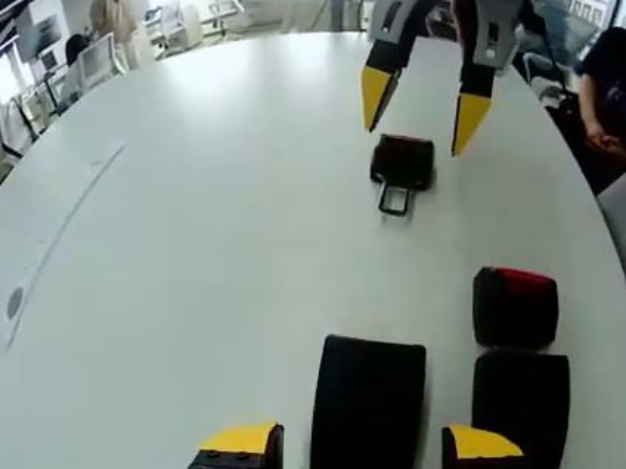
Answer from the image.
<question>Assess if point [223, 130] is at a larger distance from the camera than point [130, 301].
a) Yes b) No</question>
<answer>a</answer>
<question>How far is it from point [306, 142] over to point [223, 130]?
a) 0.102 meters b) 0.196 meters c) 0.053 meters d) 0.376 meters</question>
<answer>a</answer>
<question>In this picture, how far from the camera is point [396, 317]?
a) 0.169 meters b) 0.324 meters</question>
<answer>a</answer>
<question>Out of point [306, 142] and point [142, 257], which one is the farther away?
a) point [142, 257] b) point [306, 142]</question>
<answer>b</answer>
<question>Tell me how far into the scene point [179, 65] sits, measured from the camera.
a) 1.219 meters b) 0.561 meters</question>
<answer>b</answer>
<question>how far point [580, 415] from point [179, 65]
a) 1.142 meters b) 0.795 meters c) 0.385 meters d) 0.554 meters</question>
<answer>b</answer>
<question>How far into the scene is point [580, 415], counting from the camera?
a) 0.062 meters b) 0.110 meters</question>
<answer>b</answer>
<question>Q: distance between point [142, 257] and point [130, 301]?
a) 0.038 meters b) 0.067 meters</question>
<answer>a</answer>
